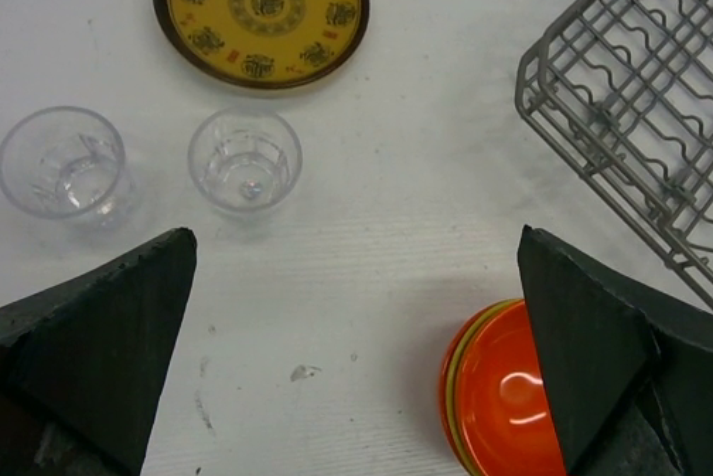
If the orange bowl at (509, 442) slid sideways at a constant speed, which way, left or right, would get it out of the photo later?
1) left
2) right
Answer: 1
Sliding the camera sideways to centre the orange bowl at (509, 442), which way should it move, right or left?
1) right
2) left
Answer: 1
